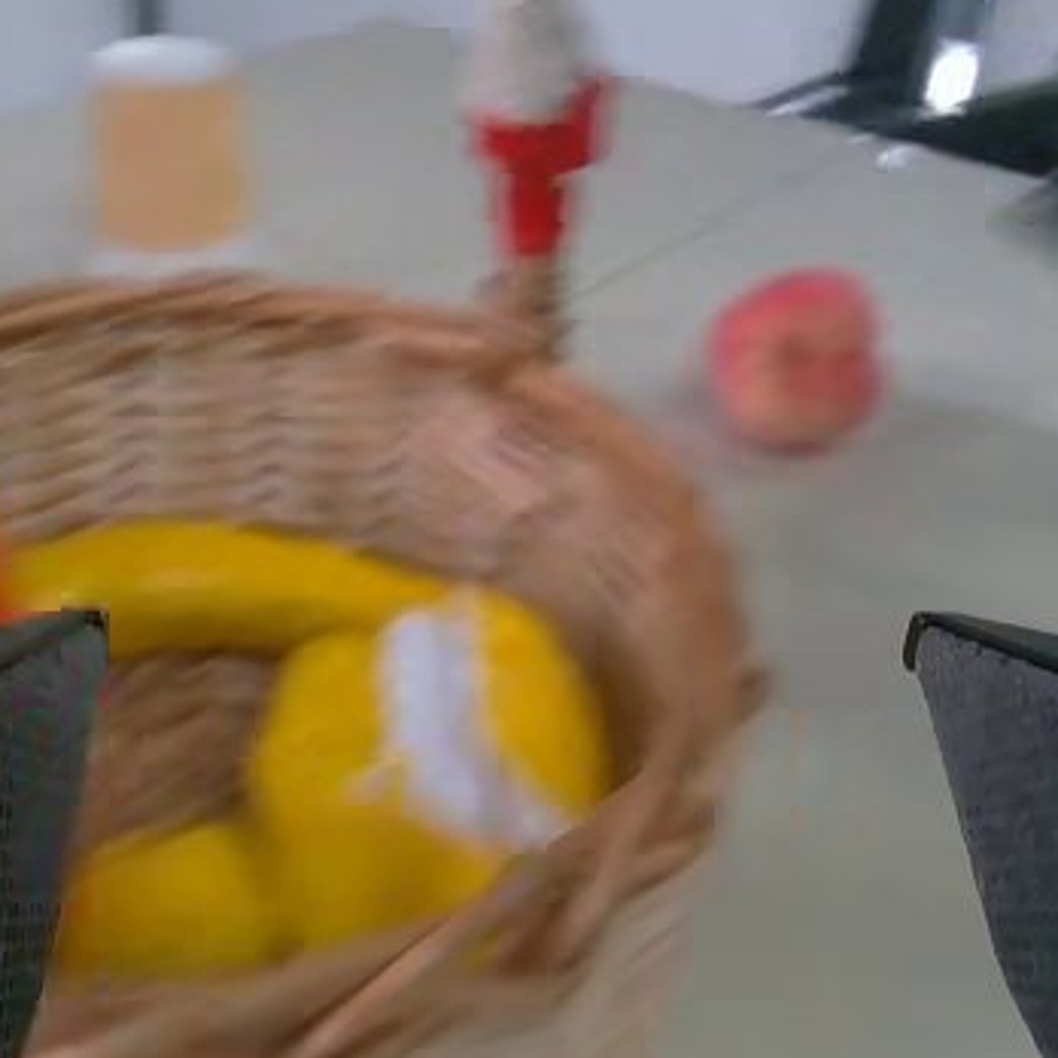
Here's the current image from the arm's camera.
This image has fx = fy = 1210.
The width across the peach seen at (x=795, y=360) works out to 5.8cm.
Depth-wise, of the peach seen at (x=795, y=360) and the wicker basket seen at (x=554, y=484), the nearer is the wicker basket.
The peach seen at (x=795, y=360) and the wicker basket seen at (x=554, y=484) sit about 17.7cm from each other.
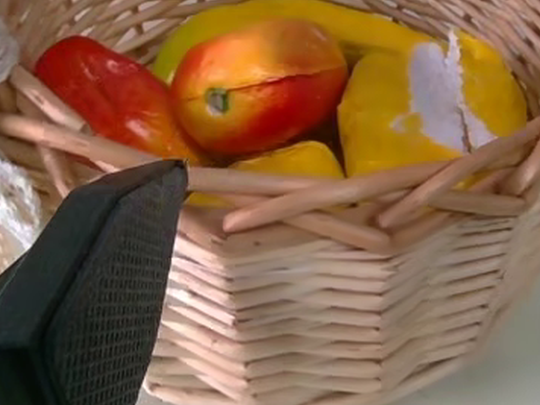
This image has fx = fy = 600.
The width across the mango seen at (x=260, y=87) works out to 4.4cm.
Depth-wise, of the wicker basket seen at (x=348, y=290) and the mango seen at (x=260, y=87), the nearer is the wicker basket.
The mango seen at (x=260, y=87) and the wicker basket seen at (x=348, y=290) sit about 8.7cm from each other.
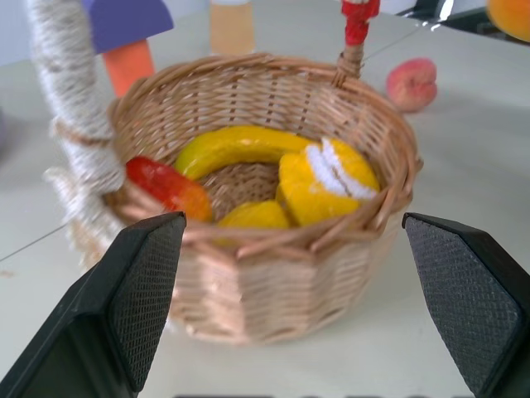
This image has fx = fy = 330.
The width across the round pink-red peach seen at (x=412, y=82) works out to 5.7cm.
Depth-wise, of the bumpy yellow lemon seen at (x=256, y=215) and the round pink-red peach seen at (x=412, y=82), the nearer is the bumpy yellow lemon.
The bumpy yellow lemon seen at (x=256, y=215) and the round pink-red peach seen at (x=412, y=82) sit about 27.6cm from each other.
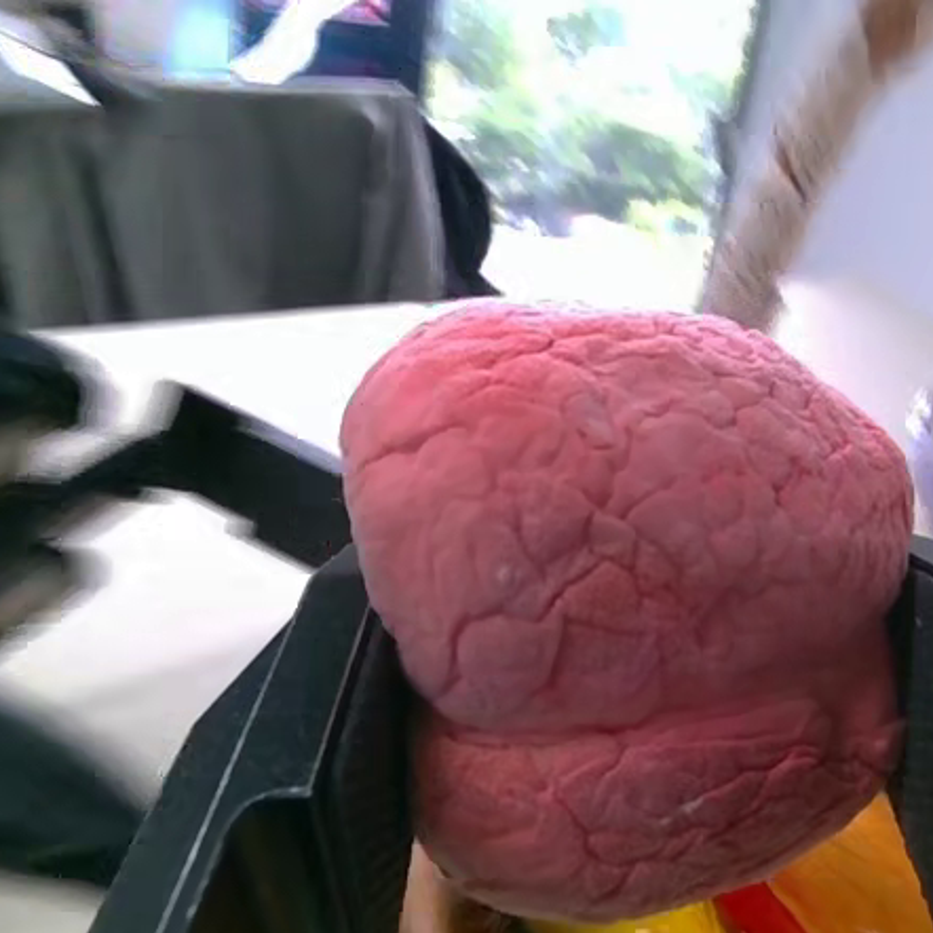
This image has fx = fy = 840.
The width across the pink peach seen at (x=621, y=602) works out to 4.8cm.
